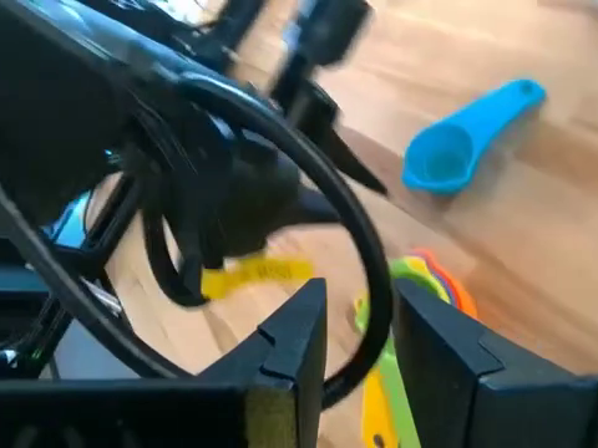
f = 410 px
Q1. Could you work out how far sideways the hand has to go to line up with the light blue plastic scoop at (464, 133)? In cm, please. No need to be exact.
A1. 11 right

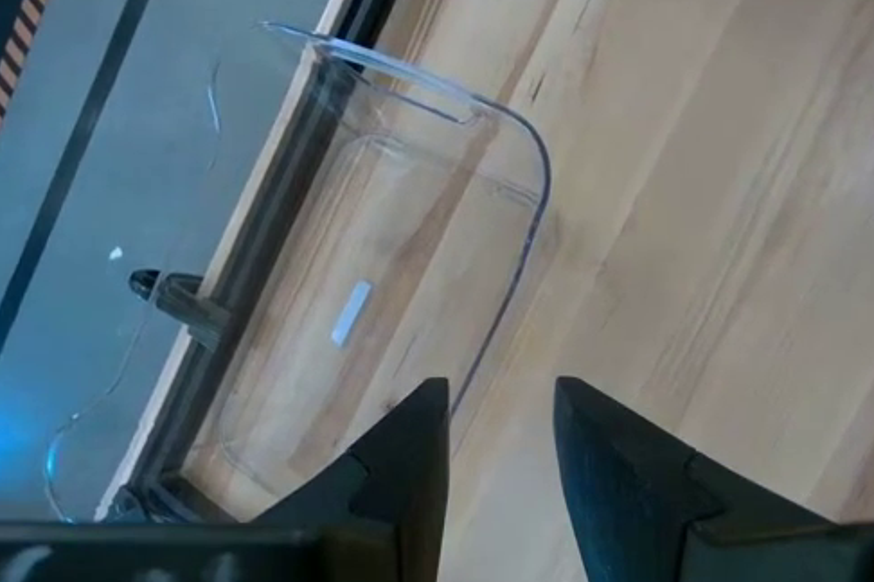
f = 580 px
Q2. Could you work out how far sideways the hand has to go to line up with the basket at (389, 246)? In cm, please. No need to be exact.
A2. 5 left

